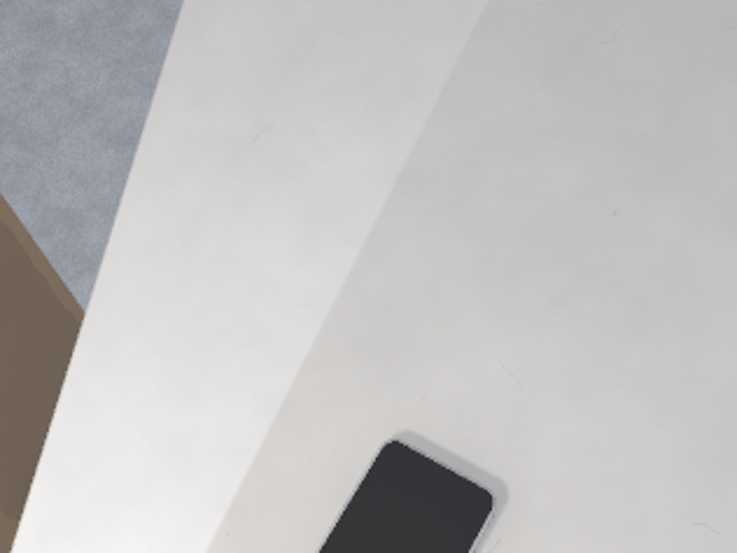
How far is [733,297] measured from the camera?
57.1 centimetres

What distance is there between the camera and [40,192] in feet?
5.76

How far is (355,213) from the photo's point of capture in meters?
0.61

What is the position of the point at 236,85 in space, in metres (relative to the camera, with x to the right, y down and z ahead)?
(-0.089, -0.129, 0.664)

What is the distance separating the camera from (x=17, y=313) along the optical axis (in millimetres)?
1197

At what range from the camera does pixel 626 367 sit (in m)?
0.55

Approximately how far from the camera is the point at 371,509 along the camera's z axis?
0.51 metres

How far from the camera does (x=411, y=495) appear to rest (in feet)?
1.70

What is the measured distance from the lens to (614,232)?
595 millimetres

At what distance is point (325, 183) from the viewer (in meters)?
0.62
